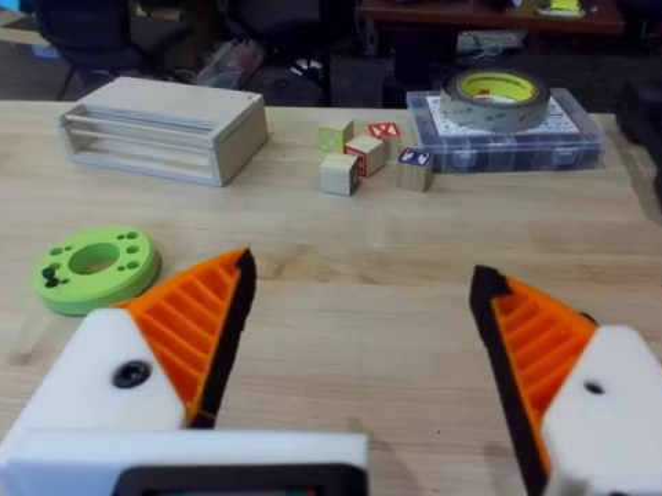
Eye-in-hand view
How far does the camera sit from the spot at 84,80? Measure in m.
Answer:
about 2.781 m
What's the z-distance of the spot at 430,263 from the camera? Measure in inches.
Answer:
about 16.3 in
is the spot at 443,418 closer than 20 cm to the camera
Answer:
nope
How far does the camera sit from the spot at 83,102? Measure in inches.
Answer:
about 21.6 in
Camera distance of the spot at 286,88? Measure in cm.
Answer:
about 279.9 cm
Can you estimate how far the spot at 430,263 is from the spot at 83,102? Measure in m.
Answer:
about 0.406 m
